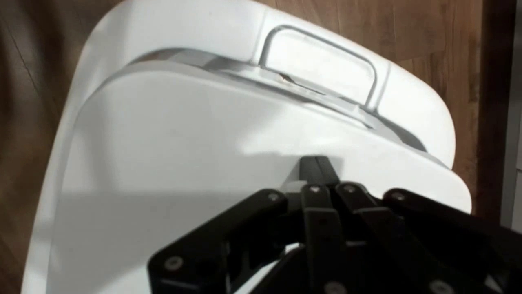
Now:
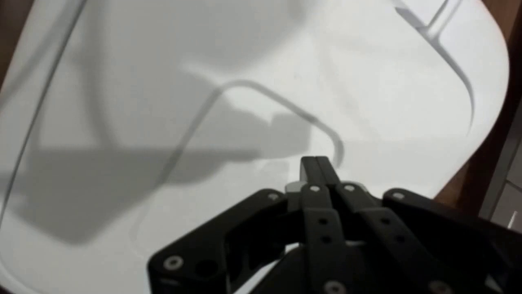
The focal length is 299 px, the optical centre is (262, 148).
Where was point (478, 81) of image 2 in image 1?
[424, 134]
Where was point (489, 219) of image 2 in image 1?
[511, 210]
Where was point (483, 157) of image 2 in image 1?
[489, 149]
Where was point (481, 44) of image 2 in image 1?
[416, 105]
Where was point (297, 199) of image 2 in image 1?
on the gripper
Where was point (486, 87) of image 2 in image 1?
[432, 136]
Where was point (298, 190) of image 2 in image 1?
on the gripper
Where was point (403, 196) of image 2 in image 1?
on the gripper
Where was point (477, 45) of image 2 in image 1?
[413, 107]
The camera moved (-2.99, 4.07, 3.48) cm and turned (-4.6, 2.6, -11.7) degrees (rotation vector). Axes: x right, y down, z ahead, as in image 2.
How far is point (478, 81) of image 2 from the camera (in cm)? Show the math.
In image 1: (424, 134)
Lens distortion: small
With the camera's turn undone = (424, 134) rotated by (4.6, -2.6, 11.7) degrees = (409, 142)
Disparity in x = 409 - 478 = -69 px
Pixels from centre = 409 - 262 = 147 px
Depth = (focal length · move right - pixels from centre · move ahead) / disparity = (299 · (-2.99) - 147 · 3.48) / (-69) = (-894.01 - 511.56) / (-69) = -1405.57 / (-69) = 20.4 cm
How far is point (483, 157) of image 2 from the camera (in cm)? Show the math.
In image 1: (489, 149)
Lens distortion: small
With the camera's turn undone = (489, 149) rotated by (4.6, -2.6, 11.7) degrees = (465, 169)
Disparity in x = 465 - 483 = -18 px
Pixels from centre = 465 - 262 = 203 px
Depth = (focal length · move right - pixels from centre · move ahead) / disparity = (299 · (-2.99) - 203 · 3.48) / (-18) = (-894.01 - 706.44) / (-18) = -1600.45 / (-18) = 88.9 cm
